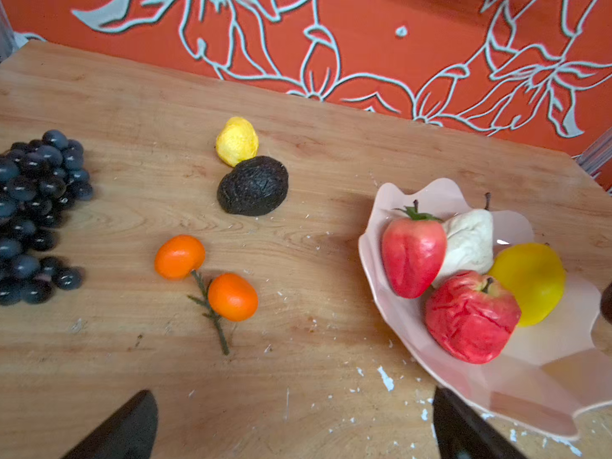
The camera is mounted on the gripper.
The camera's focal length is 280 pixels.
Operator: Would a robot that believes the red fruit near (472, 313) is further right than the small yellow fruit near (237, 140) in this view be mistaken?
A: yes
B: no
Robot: B: no
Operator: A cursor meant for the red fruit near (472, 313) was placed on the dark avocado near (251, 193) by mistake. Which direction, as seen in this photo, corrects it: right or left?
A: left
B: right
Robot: B: right
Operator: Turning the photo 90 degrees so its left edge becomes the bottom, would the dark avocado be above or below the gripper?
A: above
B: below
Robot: B: below
